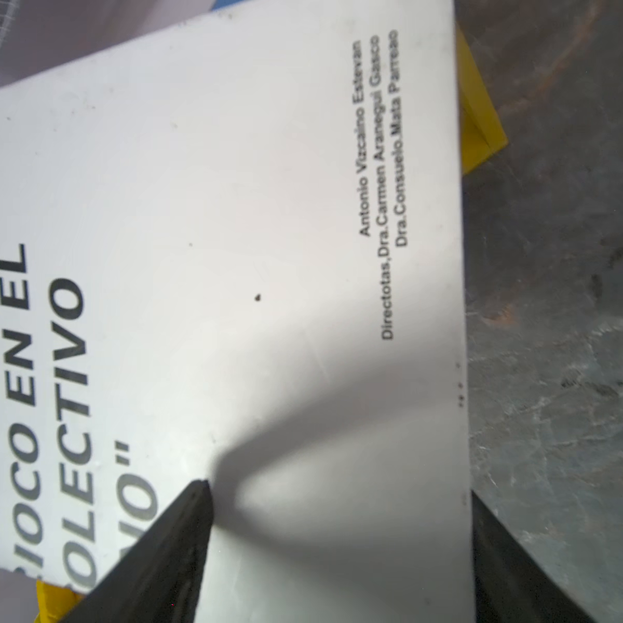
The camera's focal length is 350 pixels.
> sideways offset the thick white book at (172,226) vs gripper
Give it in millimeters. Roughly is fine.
39 mm left
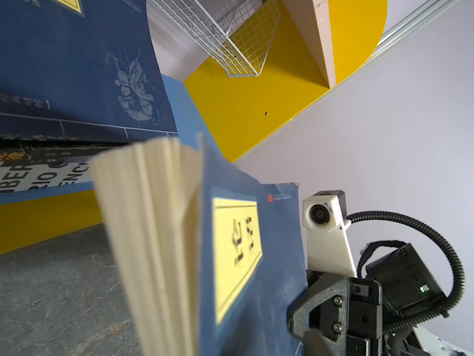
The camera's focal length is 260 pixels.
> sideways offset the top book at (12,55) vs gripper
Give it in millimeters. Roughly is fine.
136 mm left
